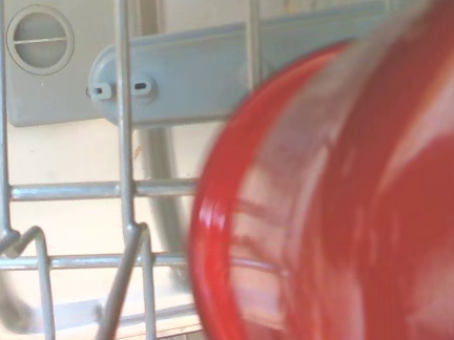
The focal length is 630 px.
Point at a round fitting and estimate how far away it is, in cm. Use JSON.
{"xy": [39, 40], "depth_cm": 36.2}
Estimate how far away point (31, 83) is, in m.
0.369
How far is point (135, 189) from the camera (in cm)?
16.8
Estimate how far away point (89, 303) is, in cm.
43.2
